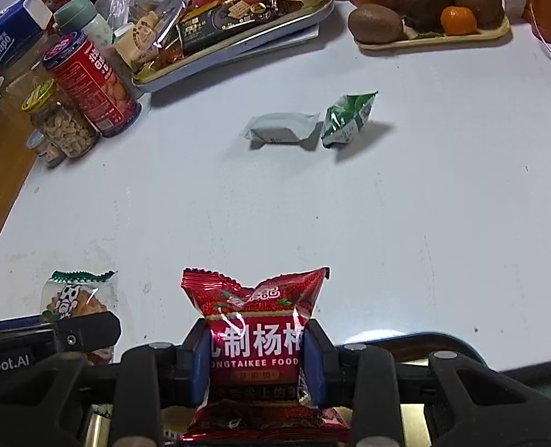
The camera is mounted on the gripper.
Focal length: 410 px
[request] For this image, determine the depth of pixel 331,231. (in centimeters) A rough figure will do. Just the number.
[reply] 33
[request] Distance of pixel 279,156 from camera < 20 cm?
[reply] No
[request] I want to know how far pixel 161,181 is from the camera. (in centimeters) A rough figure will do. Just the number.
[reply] 46
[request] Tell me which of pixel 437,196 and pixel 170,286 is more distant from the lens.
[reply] pixel 170,286
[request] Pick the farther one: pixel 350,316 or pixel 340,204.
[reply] pixel 340,204
